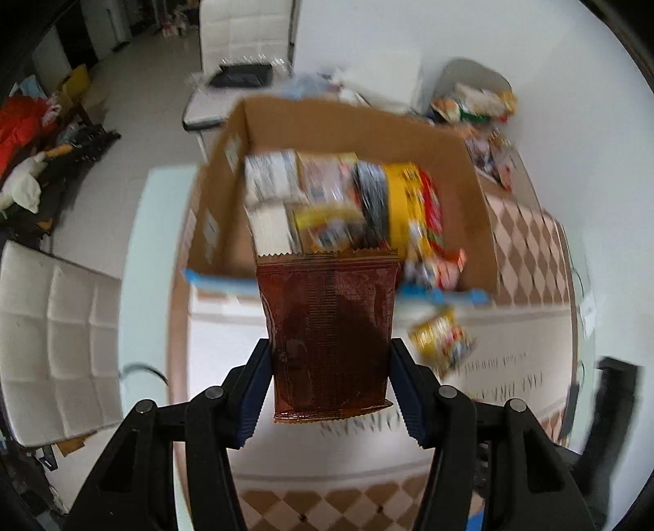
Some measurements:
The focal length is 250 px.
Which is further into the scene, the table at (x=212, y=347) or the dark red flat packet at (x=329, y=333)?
The table
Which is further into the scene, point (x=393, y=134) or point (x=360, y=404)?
Point (x=393, y=134)
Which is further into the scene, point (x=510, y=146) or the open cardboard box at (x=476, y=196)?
Point (x=510, y=146)
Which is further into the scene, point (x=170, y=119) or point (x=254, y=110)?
Point (x=170, y=119)
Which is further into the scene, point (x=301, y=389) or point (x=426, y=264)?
Point (x=426, y=264)
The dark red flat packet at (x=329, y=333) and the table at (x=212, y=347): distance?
26.0 cm
